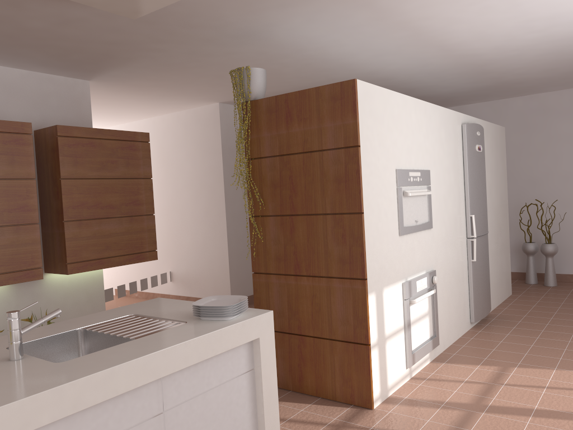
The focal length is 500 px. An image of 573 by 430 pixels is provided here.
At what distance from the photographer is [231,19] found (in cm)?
324

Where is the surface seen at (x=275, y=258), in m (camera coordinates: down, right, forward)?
(0.30, -0.07, 3.39)

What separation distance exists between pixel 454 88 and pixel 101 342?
202 inches

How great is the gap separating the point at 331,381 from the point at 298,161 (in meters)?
1.43

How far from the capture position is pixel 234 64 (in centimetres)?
430

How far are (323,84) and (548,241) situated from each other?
140 inches

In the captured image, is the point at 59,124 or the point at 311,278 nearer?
the point at 311,278

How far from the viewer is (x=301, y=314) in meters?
3.29

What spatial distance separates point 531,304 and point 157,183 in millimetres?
4809

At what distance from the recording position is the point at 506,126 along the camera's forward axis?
6.85 meters

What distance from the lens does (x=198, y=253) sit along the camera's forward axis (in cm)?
632

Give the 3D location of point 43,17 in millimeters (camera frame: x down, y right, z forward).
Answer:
(-1202, -1478, 3024)

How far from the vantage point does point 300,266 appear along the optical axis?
10.7ft

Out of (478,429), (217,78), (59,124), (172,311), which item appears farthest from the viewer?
(217,78)

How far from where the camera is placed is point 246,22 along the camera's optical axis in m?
3.30

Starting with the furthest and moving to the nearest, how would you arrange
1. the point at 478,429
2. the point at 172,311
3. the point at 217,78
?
the point at 217,78
the point at 478,429
the point at 172,311

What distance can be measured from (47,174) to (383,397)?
3113 millimetres

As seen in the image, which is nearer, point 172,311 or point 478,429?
point 172,311

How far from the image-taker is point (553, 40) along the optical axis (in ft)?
13.6

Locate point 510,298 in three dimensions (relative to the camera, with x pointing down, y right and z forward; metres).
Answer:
(0.97, 2.59, 5.74)

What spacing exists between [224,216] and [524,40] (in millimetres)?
3631

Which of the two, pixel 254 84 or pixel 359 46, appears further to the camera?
pixel 359 46

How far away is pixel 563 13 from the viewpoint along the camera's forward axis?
350 centimetres
